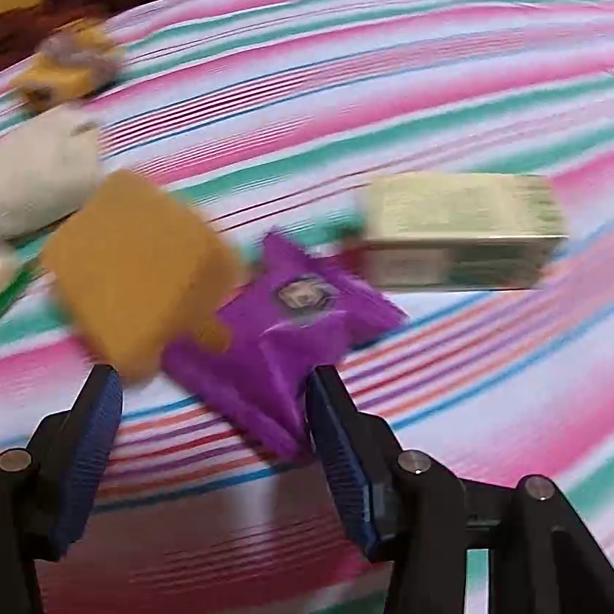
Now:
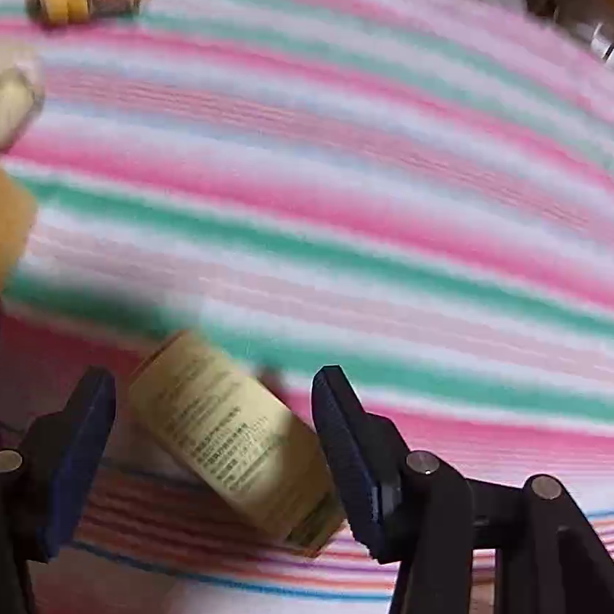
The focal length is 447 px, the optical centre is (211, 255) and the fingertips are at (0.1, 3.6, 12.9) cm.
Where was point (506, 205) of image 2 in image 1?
[476, 56]
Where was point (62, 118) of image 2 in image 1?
[134, 157]
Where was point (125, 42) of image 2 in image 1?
[136, 90]
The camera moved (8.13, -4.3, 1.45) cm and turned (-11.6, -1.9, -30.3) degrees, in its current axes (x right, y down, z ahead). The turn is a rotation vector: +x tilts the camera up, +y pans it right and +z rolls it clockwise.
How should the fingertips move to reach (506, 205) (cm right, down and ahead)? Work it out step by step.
Same point in image 1: (476, 56)
Lens distortion: too large to triangulate
Estimated depth ≈ 19.5 cm
Right of the camera ≈ 15.4 cm
Down from the camera ≈ -2.6 cm
From the fingertips = (right, down, depth) - fingertips = (15.4, -2.6, 19.5) - (0.1, 3.6, 12.9) = (15.3, -6.2, 6.6) cm
Between the fingers? no
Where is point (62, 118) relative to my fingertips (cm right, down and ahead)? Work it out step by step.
Same point in image 1: (134, 157)
Lens distortion: large, but it mostly cancels out here
Without the rotation = (134, 157) rotated by (11.6, 1.9, 30.3) degrees = (232, 37)
Disparity in x = 232 - 62 = 170 px
Pixels from centre = 232 - 211 = 21 px
Depth = (focal length · move right - pixels from centre · move ahead) / disparity = (447 · 8.13 - 21 · 1.45) / 170 = (3634.11 - 30.45) / 170 = 3603.66 / 170 = 21.2 cm
Right of the camera ≈ -7.6 cm
Down from the camera ≈ -7.0 cm
From the fingertips = (right, down, depth) - fingertips = (-7.6, -7.0, 21.2) - (0.1, 3.6, 12.9) = (-7.7, -10.6, 8.3) cm
Between the fingers? no
